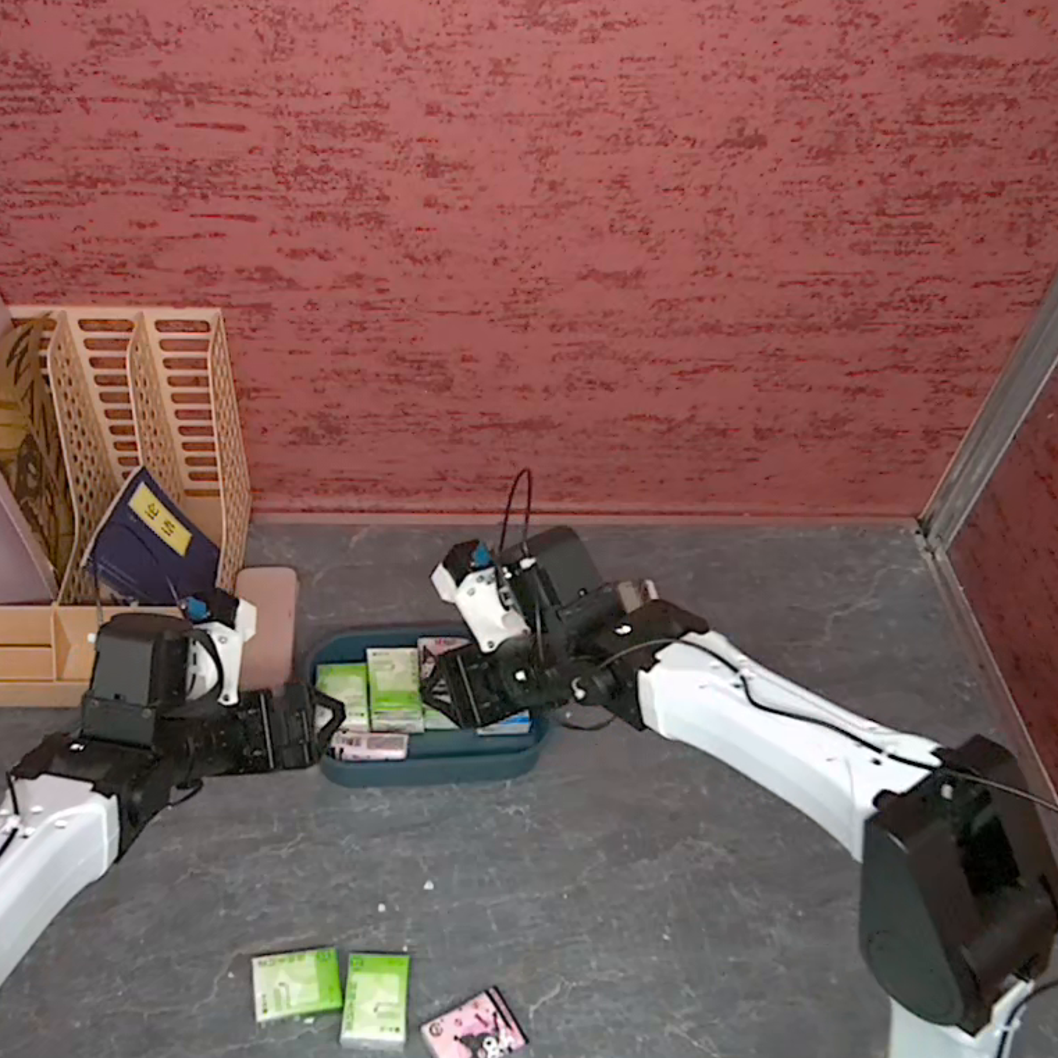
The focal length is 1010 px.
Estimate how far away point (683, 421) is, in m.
1.16
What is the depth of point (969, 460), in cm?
117.2
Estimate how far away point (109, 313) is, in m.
1.04
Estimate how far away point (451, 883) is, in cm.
93.9
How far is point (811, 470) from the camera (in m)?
1.22
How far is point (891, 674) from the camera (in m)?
1.10
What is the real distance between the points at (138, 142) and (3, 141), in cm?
12.2
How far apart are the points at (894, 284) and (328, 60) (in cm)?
60.3
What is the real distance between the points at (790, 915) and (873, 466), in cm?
57.8
